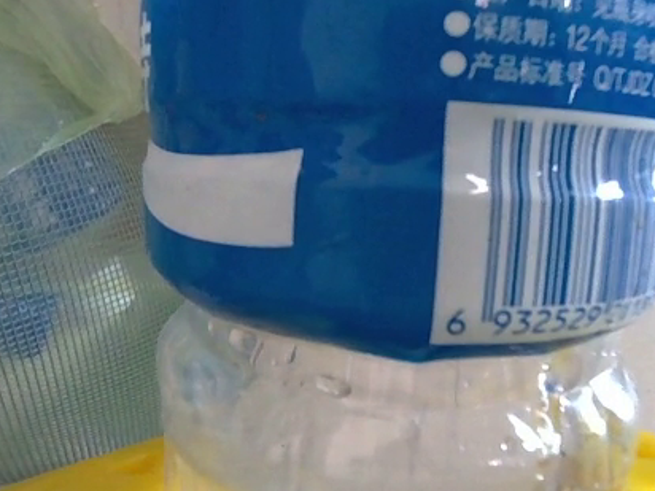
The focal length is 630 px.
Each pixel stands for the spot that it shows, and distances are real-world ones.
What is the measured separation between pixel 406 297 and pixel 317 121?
1.7 cm

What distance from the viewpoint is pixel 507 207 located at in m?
0.052

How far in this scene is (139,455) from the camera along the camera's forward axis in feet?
0.276

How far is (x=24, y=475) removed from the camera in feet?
1.011

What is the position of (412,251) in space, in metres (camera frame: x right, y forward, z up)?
(0.007, 0.053, -0.001)

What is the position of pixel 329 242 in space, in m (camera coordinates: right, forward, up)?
(0.000, 0.054, 0.000)

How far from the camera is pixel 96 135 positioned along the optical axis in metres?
0.204

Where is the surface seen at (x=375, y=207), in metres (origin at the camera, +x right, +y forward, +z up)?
(0.004, 0.053, 0.003)

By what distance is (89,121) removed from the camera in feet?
0.663

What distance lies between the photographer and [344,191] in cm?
5.3

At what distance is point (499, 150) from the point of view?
0.172 feet

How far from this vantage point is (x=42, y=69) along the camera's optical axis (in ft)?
0.639

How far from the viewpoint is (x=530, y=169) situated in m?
0.053

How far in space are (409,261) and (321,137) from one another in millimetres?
13

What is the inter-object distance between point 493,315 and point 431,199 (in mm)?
12

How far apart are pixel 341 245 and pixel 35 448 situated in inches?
10.92
